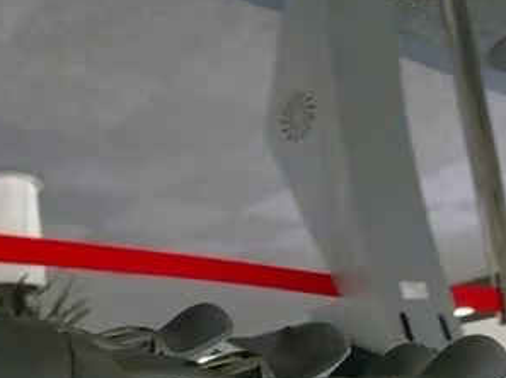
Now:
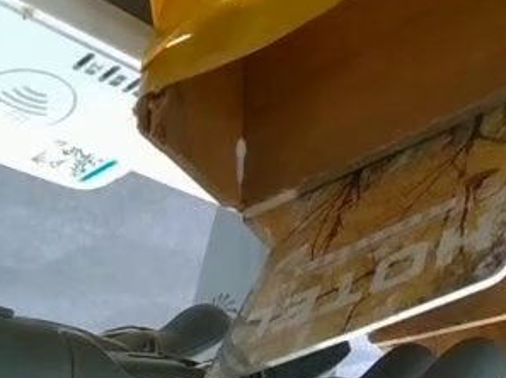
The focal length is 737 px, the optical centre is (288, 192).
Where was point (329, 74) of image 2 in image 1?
out of view
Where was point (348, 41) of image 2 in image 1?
out of view
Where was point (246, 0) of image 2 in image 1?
out of view
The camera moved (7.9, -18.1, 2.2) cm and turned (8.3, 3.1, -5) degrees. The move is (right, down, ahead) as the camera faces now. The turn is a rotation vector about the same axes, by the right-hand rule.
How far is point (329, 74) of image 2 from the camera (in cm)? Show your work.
Match in image 1: out of view, so can't triangulate
Estimated depth ≈ 15.6 cm
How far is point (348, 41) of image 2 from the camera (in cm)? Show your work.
Match in image 1: out of view, so can't triangulate
Estimated depth ≈ 15.4 cm
